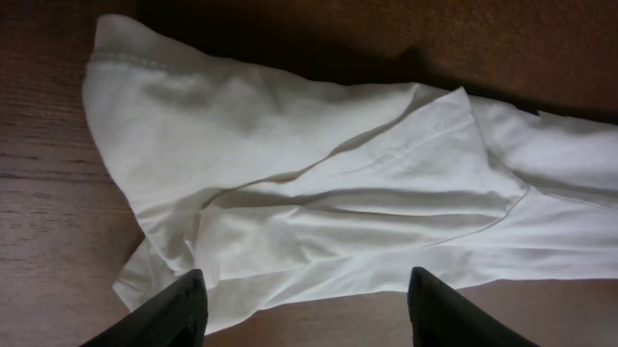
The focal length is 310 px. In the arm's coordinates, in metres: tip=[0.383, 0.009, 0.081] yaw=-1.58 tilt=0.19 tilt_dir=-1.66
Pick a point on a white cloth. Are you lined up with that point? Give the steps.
White cloth: at (307, 186)
Where the gripper would land: (280, 174)
Error right in the image ≈ 0.014 m
Error up in the image ≈ -0.010 m
Image right, in the arm's axes = (cos(yaw), sin(yaw)) = (cos(-1.58), sin(-1.58)) = (-0.009, -1.000)
Image up, in the arm's axes = (-sin(yaw), cos(yaw)) = (1.000, -0.009)
Move = error right × image right + error up × image up = 0.014 × (-0.009, -1.000) + (-0.010) × (1.000, -0.009) = (-0.010, -0.014) m
Goal = tip + move = (0.383, 0.009) + (-0.010, -0.014) = (0.373, -0.005) m
Distance to move = √((-0.010)² + (-0.014)²) = 0.017 m
Lined up (within 0.02 m)? 0.017 < 0.02, so yes
